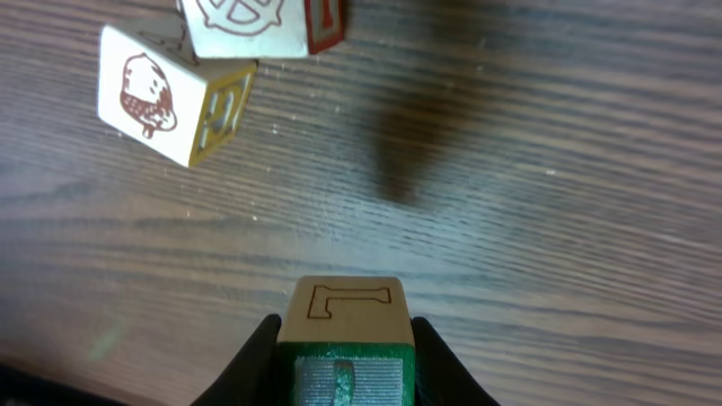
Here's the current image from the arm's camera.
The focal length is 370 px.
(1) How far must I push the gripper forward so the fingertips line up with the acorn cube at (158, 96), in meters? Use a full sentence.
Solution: Projected onto the approach axis, the distance from the fingertips to the acorn cube at (158, 96) comes to 0.029 meters.
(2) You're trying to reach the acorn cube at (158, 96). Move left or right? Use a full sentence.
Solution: Aligning the TCP with the acorn cube at (158, 96) requires a shift to the left.
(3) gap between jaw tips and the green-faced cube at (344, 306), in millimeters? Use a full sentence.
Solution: The distance from the fingertips to the green-faced cube at (344, 306) is 11 millimeters.
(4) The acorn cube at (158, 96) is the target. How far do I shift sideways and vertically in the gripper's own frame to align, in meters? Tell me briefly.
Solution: The gripper should go 0.054 meters left and 0.056 meters up.
